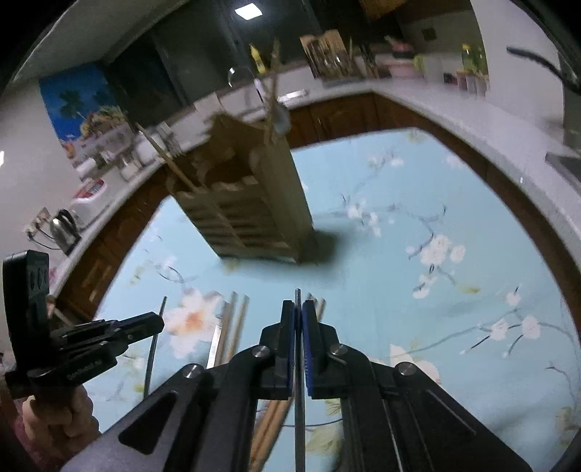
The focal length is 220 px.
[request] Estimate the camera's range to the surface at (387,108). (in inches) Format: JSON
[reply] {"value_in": 30.5}
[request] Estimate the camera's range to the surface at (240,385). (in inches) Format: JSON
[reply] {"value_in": 2.3}
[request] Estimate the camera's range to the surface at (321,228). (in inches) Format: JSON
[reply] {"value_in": 11.7}
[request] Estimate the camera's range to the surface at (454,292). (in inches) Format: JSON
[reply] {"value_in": 6.8}
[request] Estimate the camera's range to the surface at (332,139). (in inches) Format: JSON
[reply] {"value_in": 45.0}
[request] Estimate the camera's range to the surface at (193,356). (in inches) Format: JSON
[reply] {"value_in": 8.5}
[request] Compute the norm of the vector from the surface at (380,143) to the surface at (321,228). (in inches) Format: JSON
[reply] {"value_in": 11.3}
